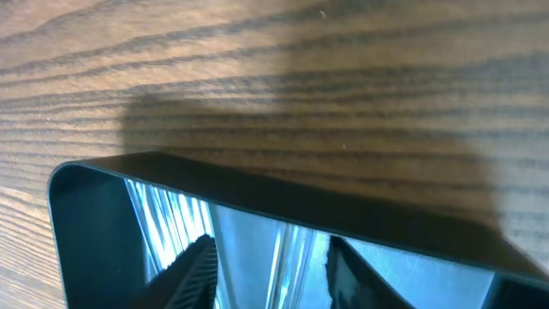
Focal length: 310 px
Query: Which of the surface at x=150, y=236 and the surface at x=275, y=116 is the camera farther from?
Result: surface at x=150, y=236
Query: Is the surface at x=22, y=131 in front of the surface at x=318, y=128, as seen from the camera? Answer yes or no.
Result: No
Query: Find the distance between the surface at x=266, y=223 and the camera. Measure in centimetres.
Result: 14.2
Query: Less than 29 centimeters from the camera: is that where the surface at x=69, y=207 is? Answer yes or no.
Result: Yes
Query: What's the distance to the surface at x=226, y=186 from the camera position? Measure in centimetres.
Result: 11.3
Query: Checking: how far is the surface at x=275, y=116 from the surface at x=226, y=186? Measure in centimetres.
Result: 3.7
